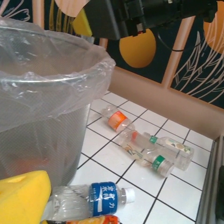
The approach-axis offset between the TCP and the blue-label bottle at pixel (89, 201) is 16.3 cm.
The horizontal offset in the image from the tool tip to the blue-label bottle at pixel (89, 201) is 9.1 cm to the left.
